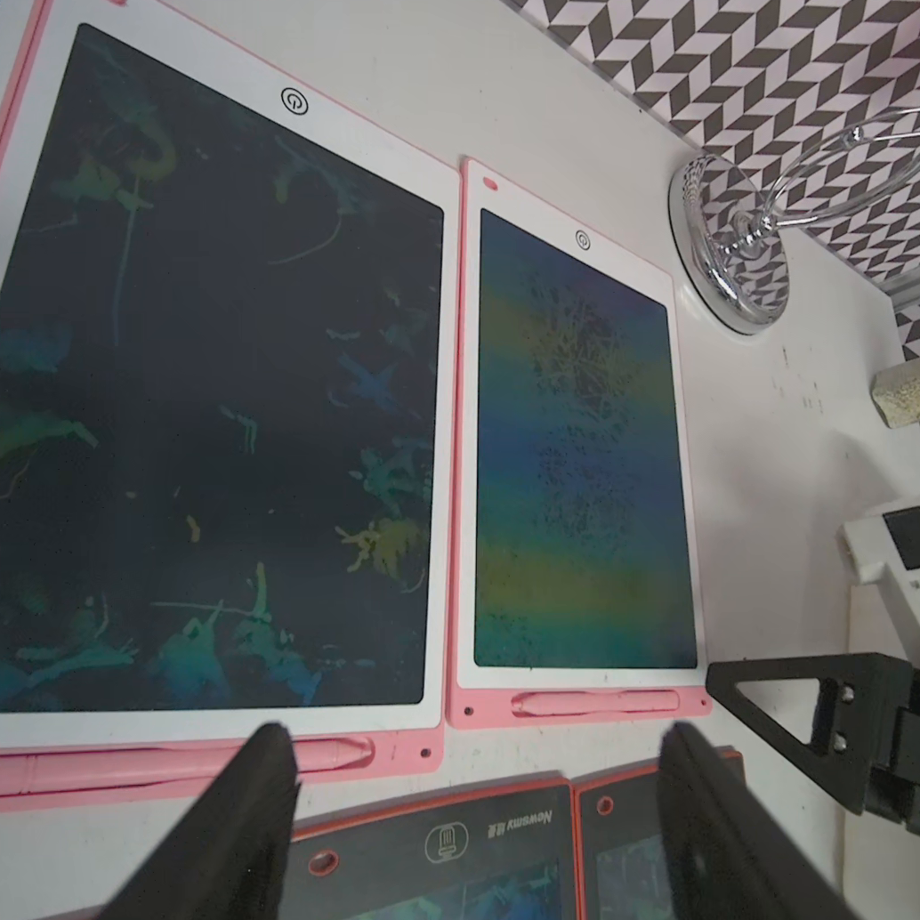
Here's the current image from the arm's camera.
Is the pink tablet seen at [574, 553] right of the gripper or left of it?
Right, judging by the image.
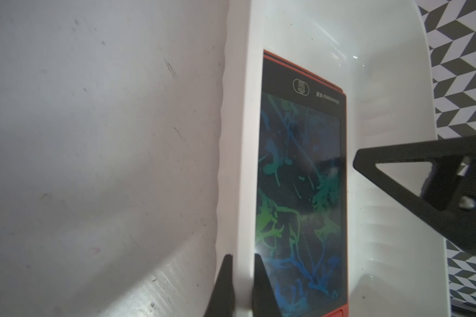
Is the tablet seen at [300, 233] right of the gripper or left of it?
Right, judging by the image.
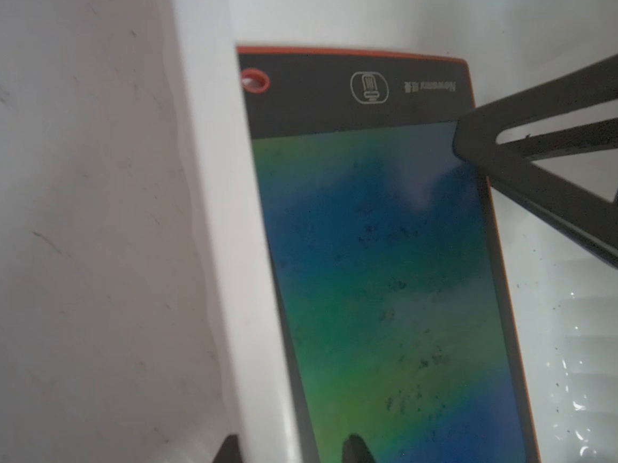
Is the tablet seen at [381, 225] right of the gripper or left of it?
Right, judging by the image.
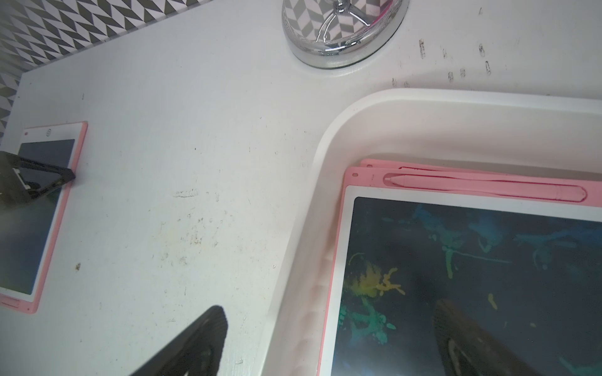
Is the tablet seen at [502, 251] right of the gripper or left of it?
Right, judging by the image.
